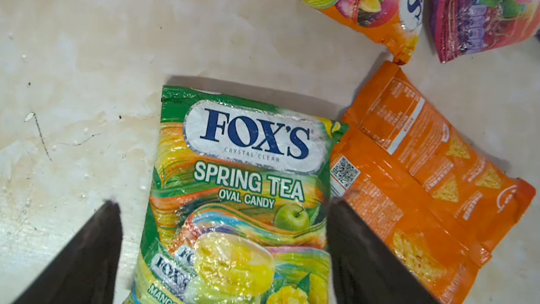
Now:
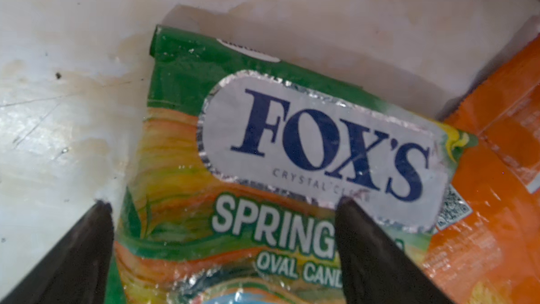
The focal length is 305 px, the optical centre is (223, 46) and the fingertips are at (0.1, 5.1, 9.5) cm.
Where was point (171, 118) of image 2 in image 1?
[171, 126]
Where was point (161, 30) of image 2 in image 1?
[164, 87]
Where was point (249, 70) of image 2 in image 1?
[205, 99]
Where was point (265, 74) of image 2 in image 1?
[213, 101]
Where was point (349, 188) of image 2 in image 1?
[266, 155]
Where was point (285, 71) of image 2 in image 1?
[224, 98]
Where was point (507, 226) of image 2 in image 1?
[384, 179]
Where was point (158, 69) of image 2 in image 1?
[163, 104]
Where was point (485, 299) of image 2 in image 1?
[406, 248]
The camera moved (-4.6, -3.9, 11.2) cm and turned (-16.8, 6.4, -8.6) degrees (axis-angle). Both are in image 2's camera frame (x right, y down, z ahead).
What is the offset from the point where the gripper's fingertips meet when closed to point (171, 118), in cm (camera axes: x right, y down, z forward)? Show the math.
Same point in image 1: (171, 126)
Lens distortion: small
Without the rotation = (171, 126) rotated by (16.8, -6.4, 8.6) degrees = (132, 25)
Disparity in y = 25 - 118 = -93 px
Pixels from centre = 25 - 46 = -21 px
Depth = (focal length * move down - pixels from centre * move ahead) / disparity = (305 * (-3.9) - (-21) * 11.2) / (-93) = (-1189.5 - (-235.2)) / (-93) = -954.3 / (-93) = 10.3 cm
Right of the camera = (x - centre x) * depth / focal length = (171 - 223) * 10.3 / 305 = -1.8 cm
Down from the camera = (y - centre y) * depth / focal length = (118 - 46) * 10.3 / 305 = 2.4 cm
From the fingertips = (right, down, depth) - fingertips = (-1.8, 2.4, 10.3) - (0.1, 5.1, 9.5) = (-1.9, -2.7, 0.8) cm
Between the fingers? no
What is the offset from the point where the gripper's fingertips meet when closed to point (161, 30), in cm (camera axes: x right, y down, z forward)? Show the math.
Same point in image 1: (164, 87)
Lens distortion: small, but non-square pixels can throw off triangulation
Depth ≈ 9.6 cm
Right of the camera = (x - centre x) * depth / focal length = (161 - 223) * 9.6 / 305 = -2.0 cm
Down from the camera = (y - centre y) * depth / focal length = (30 - 46) * 9.6 / 305 = -0.5 cm
From the fingertips = (right, down, depth) - fingertips = (-2.0, -0.5, 9.6) - (0.1, 5.1, 9.5) = (-2.1, -5.6, 0.1) cm
Between the fingers? no
